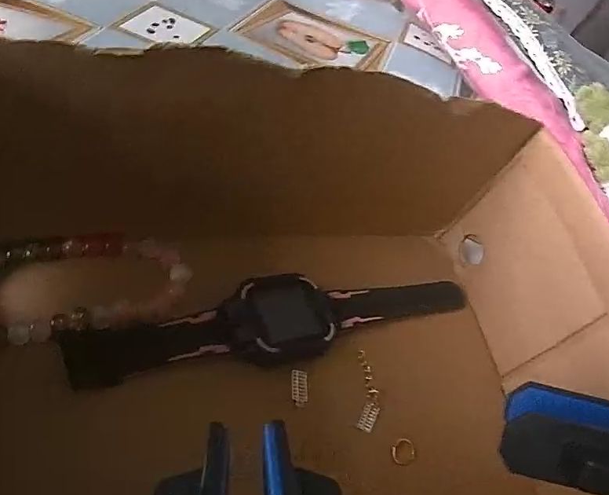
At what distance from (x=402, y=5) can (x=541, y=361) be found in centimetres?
47.4

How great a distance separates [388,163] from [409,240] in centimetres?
8.3

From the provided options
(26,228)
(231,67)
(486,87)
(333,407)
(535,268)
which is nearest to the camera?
(231,67)

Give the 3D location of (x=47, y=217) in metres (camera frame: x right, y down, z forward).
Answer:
(-0.107, -0.016, 0.184)

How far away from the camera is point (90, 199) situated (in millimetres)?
187

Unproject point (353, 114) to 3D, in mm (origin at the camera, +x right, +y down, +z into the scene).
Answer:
(22, -57, 202)

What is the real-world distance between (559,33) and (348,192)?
658mm

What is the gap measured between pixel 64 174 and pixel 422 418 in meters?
0.206

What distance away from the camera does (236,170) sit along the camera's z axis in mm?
207

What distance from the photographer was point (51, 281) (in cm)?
19.0

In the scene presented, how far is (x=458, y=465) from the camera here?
229 mm

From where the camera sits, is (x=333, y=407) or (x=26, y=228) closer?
(x=26, y=228)

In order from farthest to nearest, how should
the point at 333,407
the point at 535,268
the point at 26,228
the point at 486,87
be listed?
the point at 486,87, the point at 535,268, the point at 333,407, the point at 26,228

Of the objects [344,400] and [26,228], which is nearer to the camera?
[26,228]

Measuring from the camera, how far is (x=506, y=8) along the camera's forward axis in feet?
2.156

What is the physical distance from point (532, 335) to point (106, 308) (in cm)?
23.2

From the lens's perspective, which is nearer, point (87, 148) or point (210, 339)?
point (87, 148)

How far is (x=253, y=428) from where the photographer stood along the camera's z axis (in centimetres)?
19.4

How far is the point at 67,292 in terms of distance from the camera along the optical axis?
0.623 feet

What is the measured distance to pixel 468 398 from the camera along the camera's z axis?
258 millimetres

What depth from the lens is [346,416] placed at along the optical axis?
21.7 centimetres

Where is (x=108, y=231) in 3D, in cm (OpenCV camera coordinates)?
(-8.8, -0.9, 20.7)

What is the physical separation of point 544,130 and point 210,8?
1.009 feet
